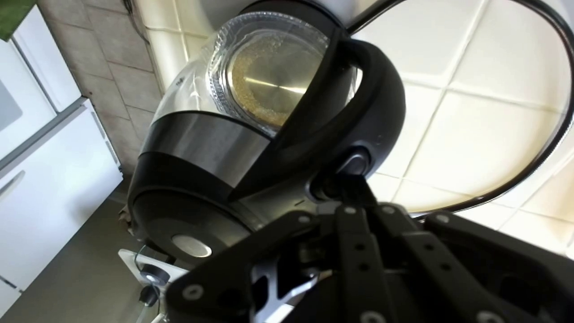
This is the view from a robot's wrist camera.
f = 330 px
What's the z-distance of the surface at (181, 124) from the camera in m? Answer in JSON.
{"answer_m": 0.212}

What is the Euclidean distance between the surface at (181, 124) and the oval switch at (356, 162) in m? Answer in JSON.
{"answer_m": 0.114}

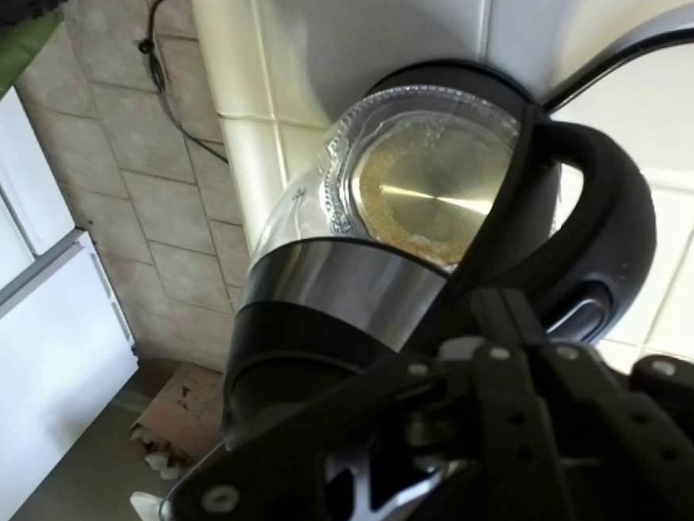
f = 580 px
What's the z-distance of the oval button at (578, 315) from the camera in m? Answer in JSON.
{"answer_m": 0.198}

What is the Euclidean distance between the surface at (686, 379) and the oval button at (578, 315) in m? Answer in JSON.
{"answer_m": 0.089}

